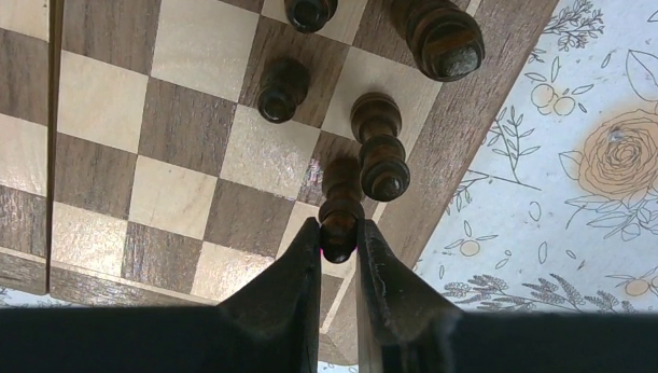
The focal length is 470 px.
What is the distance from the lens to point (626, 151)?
0.618ft

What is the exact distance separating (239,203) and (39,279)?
0.321 feet

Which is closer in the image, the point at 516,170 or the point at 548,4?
the point at 548,4

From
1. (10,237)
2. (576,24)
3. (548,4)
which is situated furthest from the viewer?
(10,237)

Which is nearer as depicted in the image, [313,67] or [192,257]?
[313,67]

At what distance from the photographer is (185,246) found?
18.9cm

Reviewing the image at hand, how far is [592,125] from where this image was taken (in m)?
0.183

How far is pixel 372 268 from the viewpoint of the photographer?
10.0 cm

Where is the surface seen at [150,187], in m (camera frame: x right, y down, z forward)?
(-0.067, 0.000, 0.176)

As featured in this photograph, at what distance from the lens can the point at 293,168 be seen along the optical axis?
0.558ft

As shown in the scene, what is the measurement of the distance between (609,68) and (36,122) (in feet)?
0.689

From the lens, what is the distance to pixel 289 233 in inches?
7.27

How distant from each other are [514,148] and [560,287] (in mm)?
84

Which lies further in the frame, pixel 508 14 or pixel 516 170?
pixel 516 170

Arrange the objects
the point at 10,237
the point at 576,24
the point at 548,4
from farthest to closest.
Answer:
the point at 10,237, the point at 576,24, the point at 548,4

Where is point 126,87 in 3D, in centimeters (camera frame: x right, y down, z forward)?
(-6.7, -3.3, 15.6)

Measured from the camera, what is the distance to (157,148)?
0.167m

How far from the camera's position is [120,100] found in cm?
15.9

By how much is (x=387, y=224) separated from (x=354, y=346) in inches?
2.78

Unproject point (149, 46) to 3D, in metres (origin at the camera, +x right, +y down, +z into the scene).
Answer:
(-0.057, -0.045, 0.149)

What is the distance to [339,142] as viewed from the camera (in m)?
0.164

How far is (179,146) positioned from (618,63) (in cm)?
16.6
